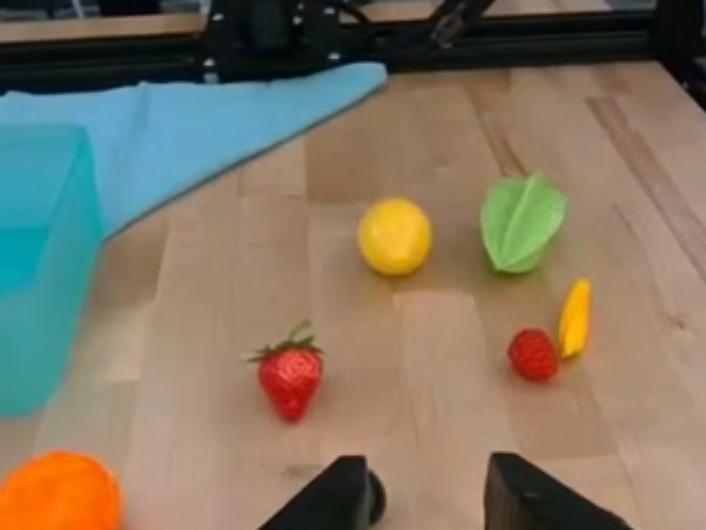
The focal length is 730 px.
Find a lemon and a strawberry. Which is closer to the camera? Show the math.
Lemon: pixel (393, 233), depth ≈ 41.7 cm
Strawberry: pixel (289, 373), depth ≈ 34.9 cm
Comparison: 34.9 < 41.7
Answer: strawberry
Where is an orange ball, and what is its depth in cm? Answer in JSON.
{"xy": [53, 510], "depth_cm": 28.1}
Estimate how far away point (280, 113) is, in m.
0.578
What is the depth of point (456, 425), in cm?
35.5
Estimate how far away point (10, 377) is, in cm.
34.7
